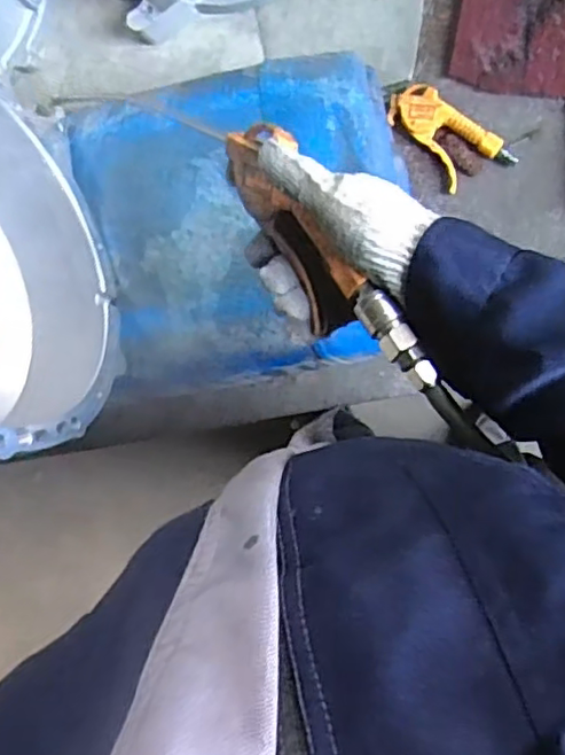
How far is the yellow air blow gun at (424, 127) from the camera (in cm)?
83.8
